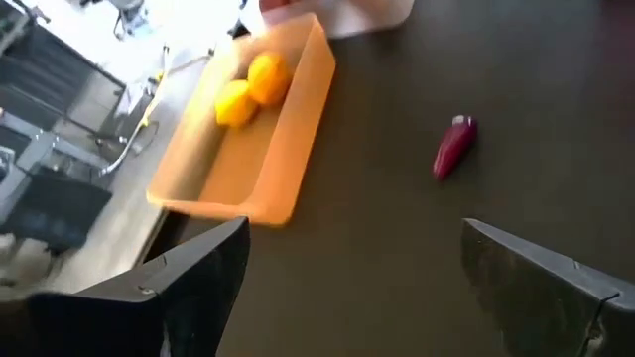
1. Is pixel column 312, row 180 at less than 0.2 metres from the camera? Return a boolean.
false
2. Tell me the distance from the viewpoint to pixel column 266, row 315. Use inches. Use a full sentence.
In camera coordinates, pixel column 266, row 315 has a depth of 12.5 inches.
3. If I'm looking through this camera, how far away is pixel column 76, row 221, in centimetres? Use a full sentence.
The range from the camera to pixel column 76, row 221 is 256.6 centimetres.
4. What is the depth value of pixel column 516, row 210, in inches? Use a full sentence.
The range from the camera to pixel column 516, row 210 is 9.5 inches.
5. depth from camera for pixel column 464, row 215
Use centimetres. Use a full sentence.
Pixel column 464, row 215 has a depth from the camera of 25.9 centimetres.
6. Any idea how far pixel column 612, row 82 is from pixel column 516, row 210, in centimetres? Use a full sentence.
The estimated distance from pixel column 516, row 210 to pixel column 612, row 82 is 12.6 centimetres.
